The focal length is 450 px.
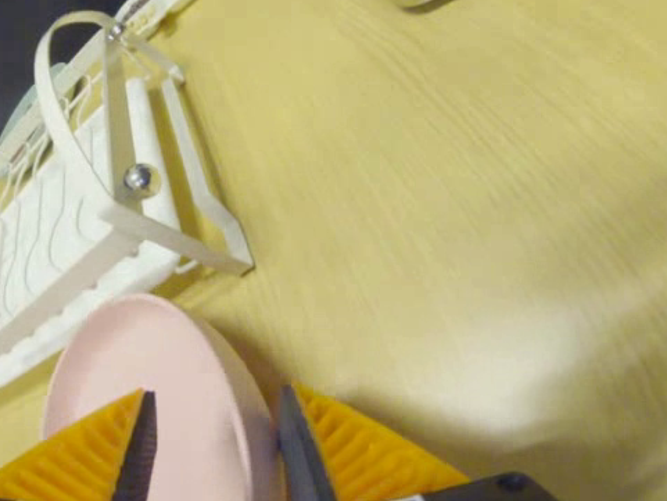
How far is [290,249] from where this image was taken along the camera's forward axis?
0.219m

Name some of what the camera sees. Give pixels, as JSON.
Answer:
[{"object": "pink plate", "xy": [190, 444]}]

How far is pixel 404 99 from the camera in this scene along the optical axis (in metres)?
0.220

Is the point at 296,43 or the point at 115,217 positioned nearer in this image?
the point at 115,217

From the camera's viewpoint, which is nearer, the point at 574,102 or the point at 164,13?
the point at 574,102

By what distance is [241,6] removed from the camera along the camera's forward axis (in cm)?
36.2

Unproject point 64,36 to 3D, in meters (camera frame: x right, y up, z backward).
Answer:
(-0.456, 0.440, -0.599)

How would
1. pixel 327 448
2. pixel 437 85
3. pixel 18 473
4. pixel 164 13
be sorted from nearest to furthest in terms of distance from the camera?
pixel 18 473
pixel 327 448
pixel 437 85
pixel 164 13

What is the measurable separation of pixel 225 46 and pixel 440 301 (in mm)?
314

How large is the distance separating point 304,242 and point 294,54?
16.8 centimetres

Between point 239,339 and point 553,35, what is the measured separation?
0.237 meters

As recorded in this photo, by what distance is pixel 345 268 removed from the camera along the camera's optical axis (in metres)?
0.199

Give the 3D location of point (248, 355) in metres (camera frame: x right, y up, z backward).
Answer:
(-0.038, -0.058, -0.204)

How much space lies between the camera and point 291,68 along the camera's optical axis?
0.282 meters

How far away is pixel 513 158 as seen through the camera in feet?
0.574

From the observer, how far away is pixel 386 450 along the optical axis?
109 millimetres

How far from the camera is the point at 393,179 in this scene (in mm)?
204

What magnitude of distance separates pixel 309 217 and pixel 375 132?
0.197 feet
